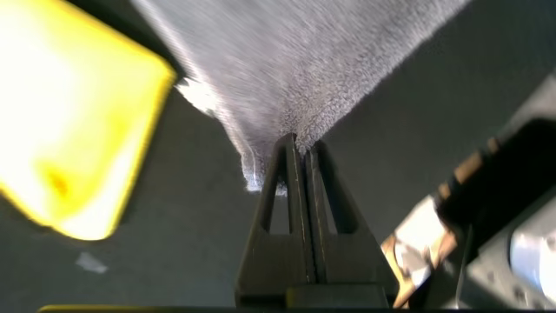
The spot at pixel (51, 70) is 48mm above the table.
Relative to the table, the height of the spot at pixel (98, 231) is 27mm.
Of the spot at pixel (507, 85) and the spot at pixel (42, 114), the spot at pixel (42, 114) is higher.
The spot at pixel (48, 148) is 60mm above the table.
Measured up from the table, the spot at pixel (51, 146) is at 60mm.
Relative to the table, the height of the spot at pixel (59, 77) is 48mm.
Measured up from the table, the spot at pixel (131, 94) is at 36mm.
